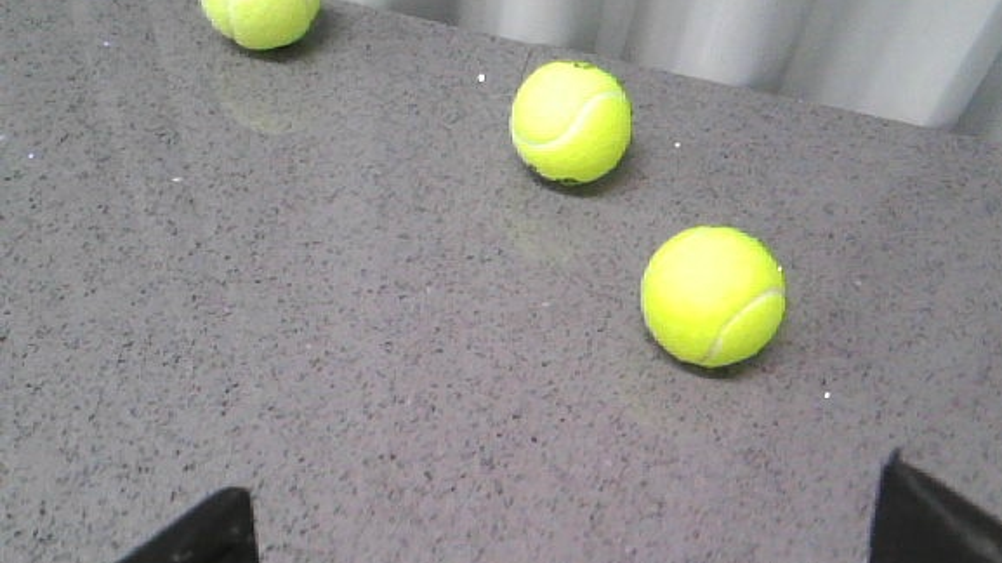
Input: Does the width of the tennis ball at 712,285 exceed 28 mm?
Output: Yes
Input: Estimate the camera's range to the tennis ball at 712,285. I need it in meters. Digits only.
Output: 0.383
